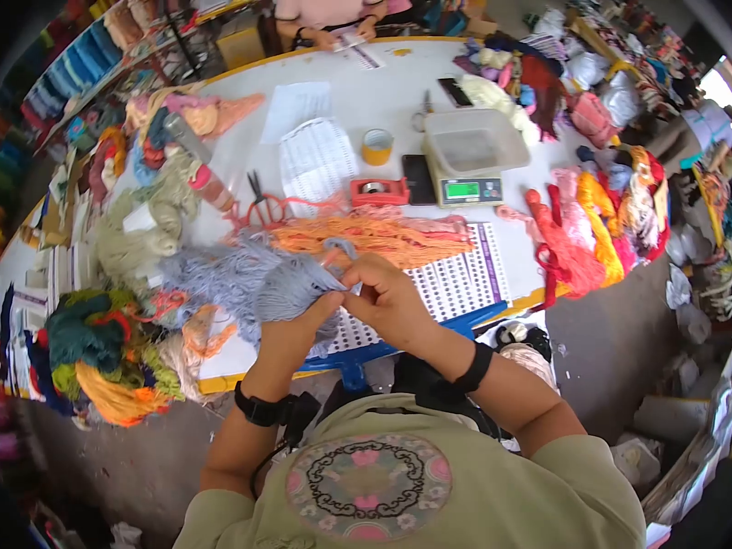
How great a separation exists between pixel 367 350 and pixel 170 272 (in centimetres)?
55.0

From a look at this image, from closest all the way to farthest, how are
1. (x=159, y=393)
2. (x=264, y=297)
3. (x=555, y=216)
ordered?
(x=264, y=297) < (x=159, y=393) < (x=555, y=216)

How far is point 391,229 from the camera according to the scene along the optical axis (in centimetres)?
68.4

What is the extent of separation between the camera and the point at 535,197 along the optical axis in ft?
2.318

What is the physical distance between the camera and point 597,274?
26.11 inches

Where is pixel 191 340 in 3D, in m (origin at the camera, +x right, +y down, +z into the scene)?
(-0.434, 0.162, 0.591)

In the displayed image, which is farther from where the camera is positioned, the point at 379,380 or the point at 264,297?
the point at 379,380

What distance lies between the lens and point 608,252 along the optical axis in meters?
0.658

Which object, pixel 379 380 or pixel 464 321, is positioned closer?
pixel 464 321

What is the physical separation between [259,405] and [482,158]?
734mm

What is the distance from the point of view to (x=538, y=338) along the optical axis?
45.62 inches

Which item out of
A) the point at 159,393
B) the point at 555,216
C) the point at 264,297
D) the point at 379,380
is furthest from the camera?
the point at 379,380

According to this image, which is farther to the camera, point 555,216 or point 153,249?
point 555,216

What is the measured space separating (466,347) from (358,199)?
494mm

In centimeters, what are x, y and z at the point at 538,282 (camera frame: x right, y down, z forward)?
(48.2, 2.1, 68.6)

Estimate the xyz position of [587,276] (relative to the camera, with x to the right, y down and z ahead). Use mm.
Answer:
(671, 5, 664)

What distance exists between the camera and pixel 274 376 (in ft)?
0.941

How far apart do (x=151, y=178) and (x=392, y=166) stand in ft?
2.609

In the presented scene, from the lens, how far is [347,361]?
64.2 cm

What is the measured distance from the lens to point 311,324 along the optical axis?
0.298m

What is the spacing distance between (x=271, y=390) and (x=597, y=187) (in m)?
1.024

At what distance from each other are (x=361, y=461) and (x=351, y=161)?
66.4 centimetres

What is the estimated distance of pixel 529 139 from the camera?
30.84 inches
